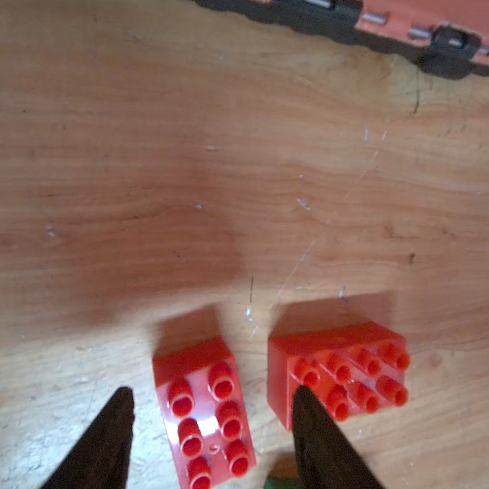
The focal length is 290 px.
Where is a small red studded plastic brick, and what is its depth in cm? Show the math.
Location: (197, 381)
Endpoints: (165, 427), (244, 408)
Span in pixels = √((244 - 165)² + (427 - 408)²) = 81 px
Actual span ≈ 3.2 cm
Depth = focal length · actual span / span in pixels = 290 · 3.2 / 81 = 11.5 cm
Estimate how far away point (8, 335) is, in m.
0.11
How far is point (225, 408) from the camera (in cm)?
11.6
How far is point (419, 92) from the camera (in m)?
0.15
